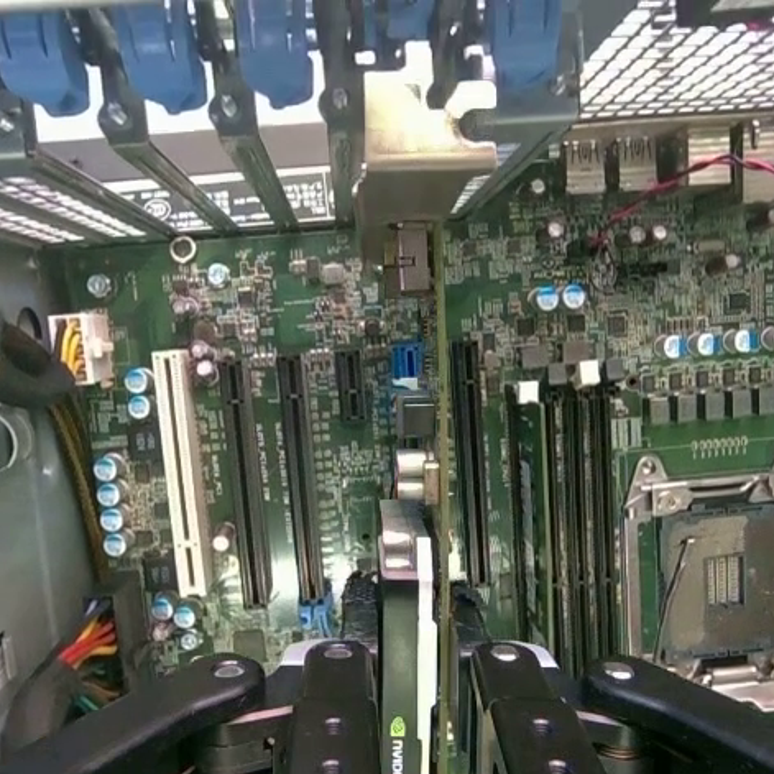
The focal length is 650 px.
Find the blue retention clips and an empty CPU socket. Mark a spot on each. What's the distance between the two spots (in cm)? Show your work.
Blue retention clips: pixel (271, 41), depth ~ 10.4 cm
Empty CPU socket: pixel (715, 575), depth ~ 24.5 cm
Gap across the image ~ 19.3 cm
Depth gap = 24.5 - 10.4 = 14.1 cm
Total distance = sqrt(gap across the image**2 + depth gap**2) = sqrt(19.3**2 + 14.1**2) = 23.9 cm
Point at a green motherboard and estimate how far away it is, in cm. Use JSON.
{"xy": [625, 296], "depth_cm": 23.4}
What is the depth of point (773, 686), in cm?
24.5
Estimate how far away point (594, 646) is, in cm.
24.5
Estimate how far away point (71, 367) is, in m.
0.20
